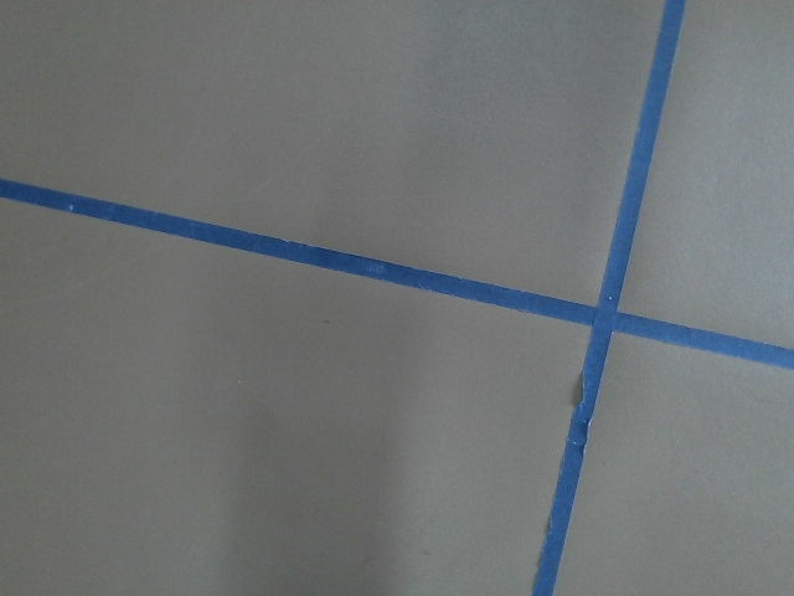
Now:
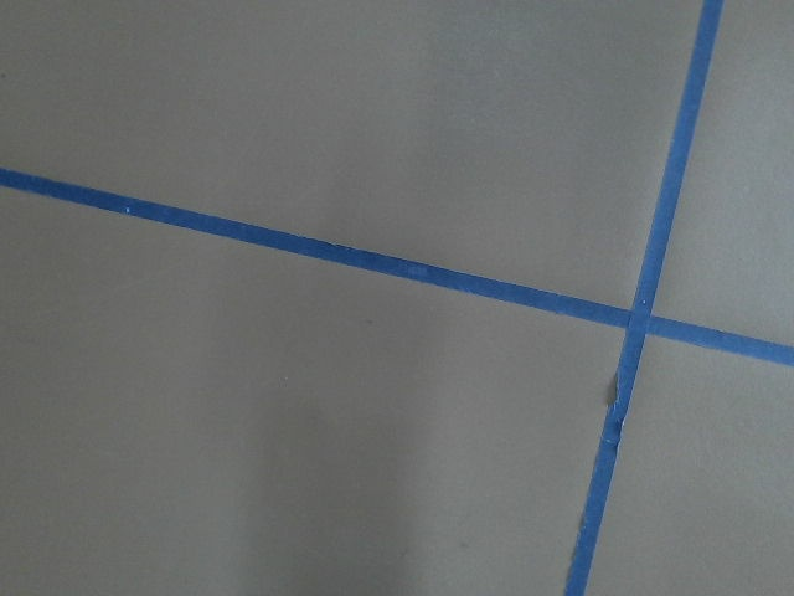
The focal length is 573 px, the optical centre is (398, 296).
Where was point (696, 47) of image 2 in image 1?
[662, 32]
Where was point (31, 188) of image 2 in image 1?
out of view
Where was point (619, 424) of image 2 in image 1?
[585, 424]
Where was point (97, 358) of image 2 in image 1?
[41, 363]
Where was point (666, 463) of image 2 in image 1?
[635, 465]
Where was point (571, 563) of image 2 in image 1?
[537, 569]
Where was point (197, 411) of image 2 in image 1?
[147, 418]
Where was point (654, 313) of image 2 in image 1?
[620, 310]
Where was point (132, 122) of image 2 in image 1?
[73, 115]
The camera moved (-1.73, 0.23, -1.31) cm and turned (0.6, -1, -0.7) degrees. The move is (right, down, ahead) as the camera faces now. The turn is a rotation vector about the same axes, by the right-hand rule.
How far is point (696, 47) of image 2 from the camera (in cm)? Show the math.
Same point in image 1: (662, 32)
Lens distortion: small
Without the rotation = (662, 32) rotated by (-0.6, 1, 0.7) degrees = (676, 40)
Parallax in x = 676 - 696 = -20 px
Pixels from centre = 676 - 398 = 278 px
Depth = (focal length × move right - pixels from centre × move ahead) / parallax = (573 × (-1.73) - 278 × (-1.31)) / (-20) = (-991.29 - (-364.18)) / (-20) = -627.11 / (-20) = 31.4 cm
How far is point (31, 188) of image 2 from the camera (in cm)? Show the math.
Same point in image 1: out of view, so can't triangulate
Estimated depth ≈ 32.9 cm
